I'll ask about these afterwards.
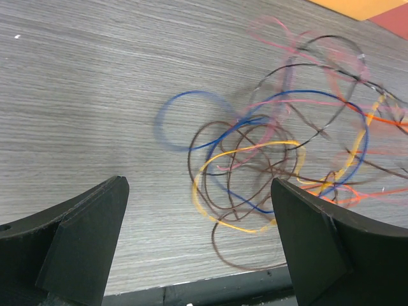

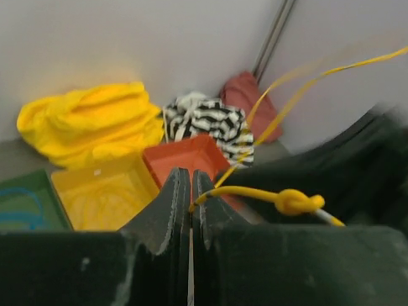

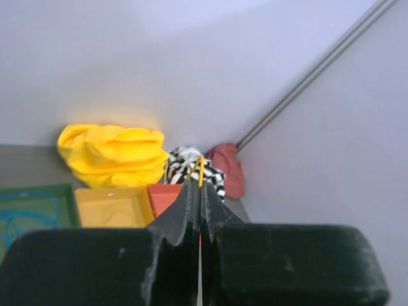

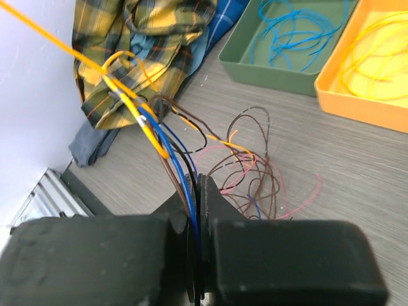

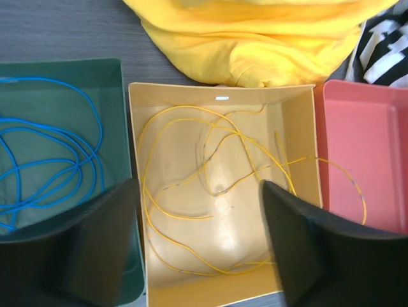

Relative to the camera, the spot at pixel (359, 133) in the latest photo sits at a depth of 0.34 m.
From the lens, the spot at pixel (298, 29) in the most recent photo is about 0.25 m away.
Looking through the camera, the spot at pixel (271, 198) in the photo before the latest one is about 0.36 m away.
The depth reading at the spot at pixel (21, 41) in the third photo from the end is 0.45 m.
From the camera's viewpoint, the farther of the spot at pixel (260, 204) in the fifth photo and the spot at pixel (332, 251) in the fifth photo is the spot at pixel (260, 204) in the fifth photo.
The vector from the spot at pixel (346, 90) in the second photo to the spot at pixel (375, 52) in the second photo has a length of 0.11 m.
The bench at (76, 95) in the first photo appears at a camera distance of 0.21 m.
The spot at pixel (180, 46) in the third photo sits 0.59 m from the camera.
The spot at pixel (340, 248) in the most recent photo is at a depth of 0.06 m.
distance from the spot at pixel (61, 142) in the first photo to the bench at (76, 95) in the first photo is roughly 0.04 m
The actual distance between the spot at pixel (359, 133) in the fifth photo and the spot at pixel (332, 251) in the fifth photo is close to 0.34 m.
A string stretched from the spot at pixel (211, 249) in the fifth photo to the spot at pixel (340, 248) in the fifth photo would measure 0.23 m.
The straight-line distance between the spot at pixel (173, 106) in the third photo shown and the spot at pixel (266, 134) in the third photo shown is 0.42 m.
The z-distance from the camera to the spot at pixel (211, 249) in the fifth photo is 0.28 m.
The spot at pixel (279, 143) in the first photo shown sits 0.30 m from the camera.
